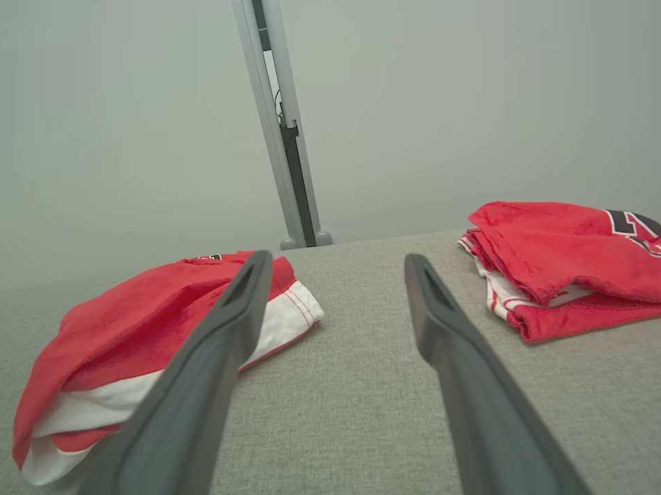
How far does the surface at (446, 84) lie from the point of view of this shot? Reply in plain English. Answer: Looks like 696 mm.
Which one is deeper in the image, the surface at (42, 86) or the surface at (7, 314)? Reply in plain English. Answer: It's the surface at (42, 86).
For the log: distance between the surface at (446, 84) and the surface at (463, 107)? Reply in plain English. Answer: Estimated: 58 mm.
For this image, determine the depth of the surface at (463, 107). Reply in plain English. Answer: 712 mm.
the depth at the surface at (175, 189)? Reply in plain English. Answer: That's 805 mm.
